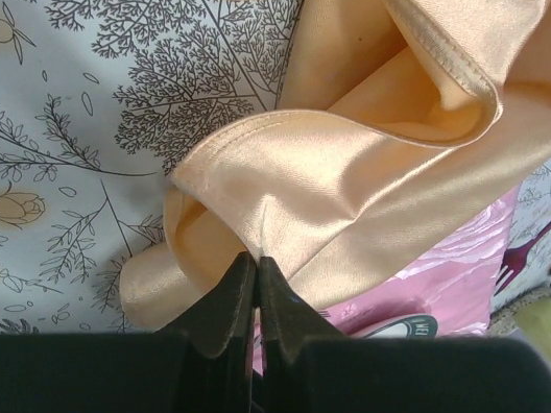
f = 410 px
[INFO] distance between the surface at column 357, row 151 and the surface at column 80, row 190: 112 millimeters.
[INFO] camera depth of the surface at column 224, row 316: 87 millimeters.
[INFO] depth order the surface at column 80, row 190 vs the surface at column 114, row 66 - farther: The surface at column 80, row 190.
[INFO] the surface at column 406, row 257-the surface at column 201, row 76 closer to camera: The surface at column 201, row 76.
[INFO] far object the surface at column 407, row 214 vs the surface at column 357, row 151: The surface at column 407, row 214.
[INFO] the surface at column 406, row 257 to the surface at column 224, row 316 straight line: 167 millimeters.
